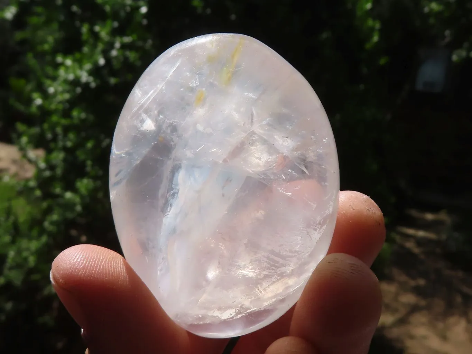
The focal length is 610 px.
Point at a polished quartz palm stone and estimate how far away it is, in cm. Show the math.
Pixel: (223, 183)
Edges: (218, 34), (228, 336)
Span in the image = sqrt((228 - 218)**2 + (336 - 34)**2) = 302 px
Physical span ~ 6.5 cm
Depth = focal length * physical span / span in the image = 610 * 6.5 / 302 = 13.1 cm
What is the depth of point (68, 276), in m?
0.129
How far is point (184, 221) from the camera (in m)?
0.131
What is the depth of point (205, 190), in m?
0.131
